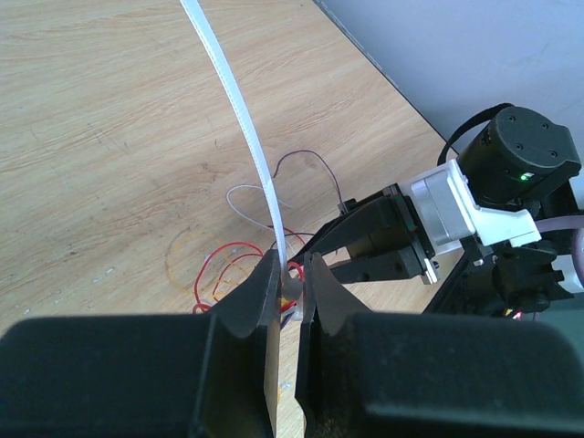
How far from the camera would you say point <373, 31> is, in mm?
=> Approximately 762 mm
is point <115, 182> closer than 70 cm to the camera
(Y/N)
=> Y
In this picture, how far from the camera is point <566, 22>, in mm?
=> Approximately 559 mm
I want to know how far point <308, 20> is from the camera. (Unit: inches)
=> Approximately 27.9 in
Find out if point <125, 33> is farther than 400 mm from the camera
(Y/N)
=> Y
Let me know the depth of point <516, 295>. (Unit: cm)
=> Approximately 45.4 cm
